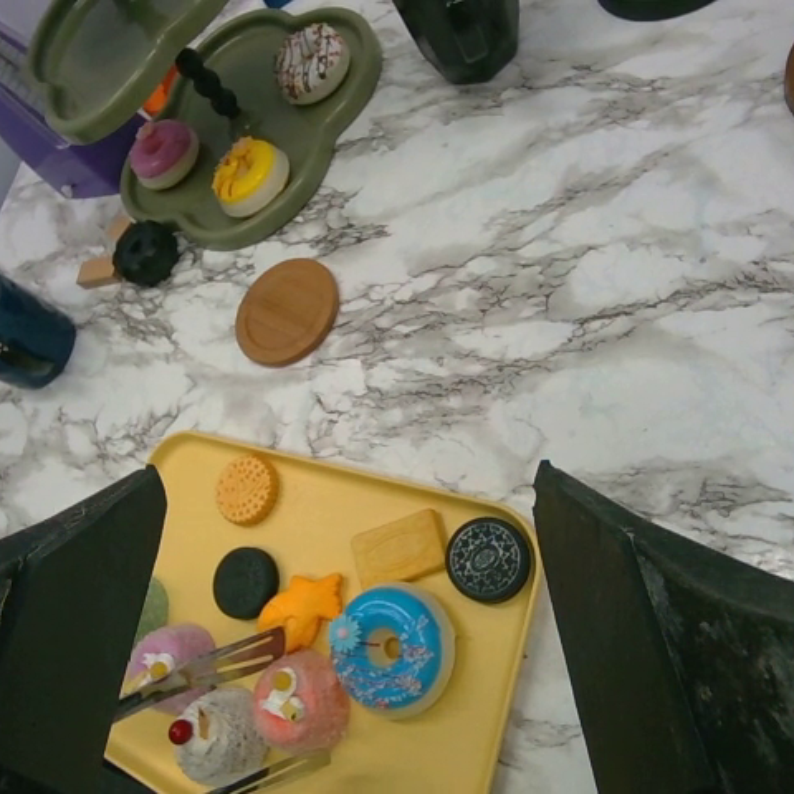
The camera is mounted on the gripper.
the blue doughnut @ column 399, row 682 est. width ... 65 mm
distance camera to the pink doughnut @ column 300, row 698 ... 351 mm
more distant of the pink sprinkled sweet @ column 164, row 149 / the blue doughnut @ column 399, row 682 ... the pink sprinkled sweet
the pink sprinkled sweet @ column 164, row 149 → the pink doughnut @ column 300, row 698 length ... 494 mm
